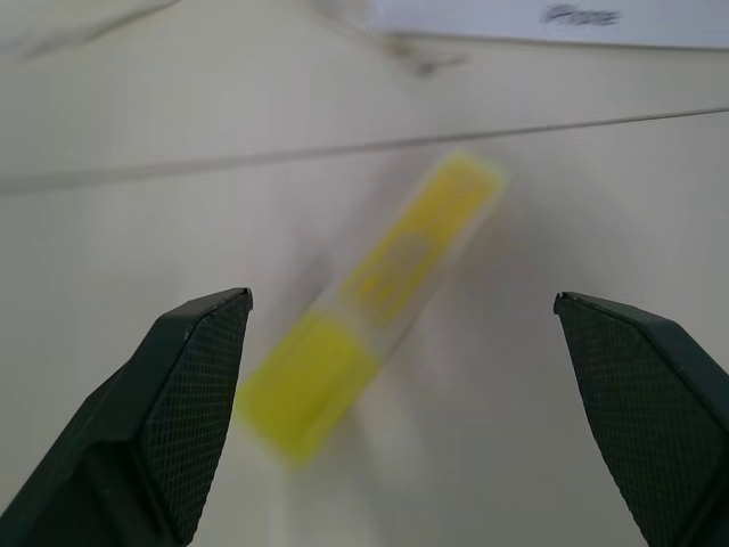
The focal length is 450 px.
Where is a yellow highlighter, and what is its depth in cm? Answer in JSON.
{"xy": [310, 378], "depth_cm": 12.4}
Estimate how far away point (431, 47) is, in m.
0.201
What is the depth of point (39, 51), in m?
0.195
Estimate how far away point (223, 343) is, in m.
0.086
